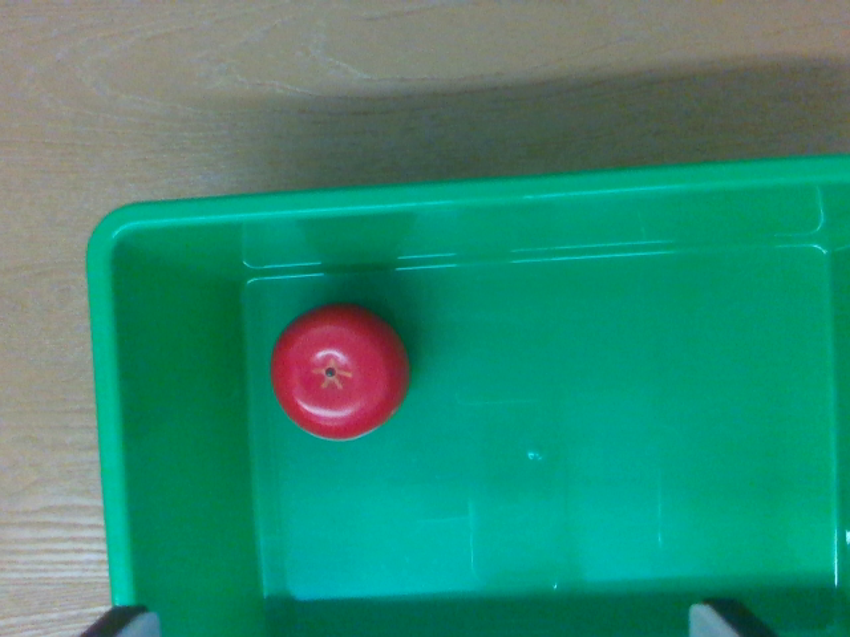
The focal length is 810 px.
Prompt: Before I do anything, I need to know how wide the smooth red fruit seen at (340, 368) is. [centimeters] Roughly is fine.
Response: Close to 7 cm.

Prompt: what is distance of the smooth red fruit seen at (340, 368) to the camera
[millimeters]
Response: Maybe 418 mm.

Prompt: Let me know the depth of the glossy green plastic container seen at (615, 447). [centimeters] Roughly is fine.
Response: It's roughly 48 cm from the lens.

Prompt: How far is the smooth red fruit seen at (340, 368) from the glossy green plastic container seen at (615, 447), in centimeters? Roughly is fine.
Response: Around 17 cm, point to point.

